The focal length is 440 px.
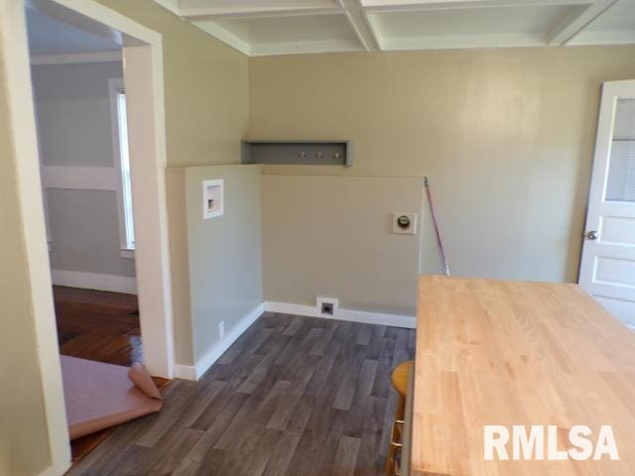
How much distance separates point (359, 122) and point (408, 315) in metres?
1.64

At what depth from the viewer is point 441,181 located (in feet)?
11.5

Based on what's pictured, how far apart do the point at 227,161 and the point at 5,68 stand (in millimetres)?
1895

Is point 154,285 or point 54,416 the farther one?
point 154,285

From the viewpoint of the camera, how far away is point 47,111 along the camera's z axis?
4.32 metres

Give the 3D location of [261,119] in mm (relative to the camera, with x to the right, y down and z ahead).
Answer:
(-479, -1013, 3764)

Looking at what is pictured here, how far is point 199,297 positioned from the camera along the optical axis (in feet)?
9.28

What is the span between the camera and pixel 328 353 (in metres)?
3.22

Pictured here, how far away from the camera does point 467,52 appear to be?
129 inches

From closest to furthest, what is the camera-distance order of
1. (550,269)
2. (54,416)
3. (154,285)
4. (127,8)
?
(54,416) < (127,8) < (154,285) < (550,269)

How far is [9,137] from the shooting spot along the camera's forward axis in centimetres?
162

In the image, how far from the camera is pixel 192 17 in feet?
8.73

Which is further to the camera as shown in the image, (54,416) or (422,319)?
(54,416)

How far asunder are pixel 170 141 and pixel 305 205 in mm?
1377

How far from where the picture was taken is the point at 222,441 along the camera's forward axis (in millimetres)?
2238

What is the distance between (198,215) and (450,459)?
2.20 meters

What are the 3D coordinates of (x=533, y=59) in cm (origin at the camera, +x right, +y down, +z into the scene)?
(157, -130, 321)

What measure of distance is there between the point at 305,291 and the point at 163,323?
1429 mm

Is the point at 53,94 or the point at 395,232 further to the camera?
the point at 53,94

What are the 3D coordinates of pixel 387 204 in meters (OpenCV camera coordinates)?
(0.56, -0.27, 3.54)

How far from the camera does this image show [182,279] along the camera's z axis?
2711 mm

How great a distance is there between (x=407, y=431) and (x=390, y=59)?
2.96 metres

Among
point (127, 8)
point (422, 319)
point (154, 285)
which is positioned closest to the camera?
point (422, 319)
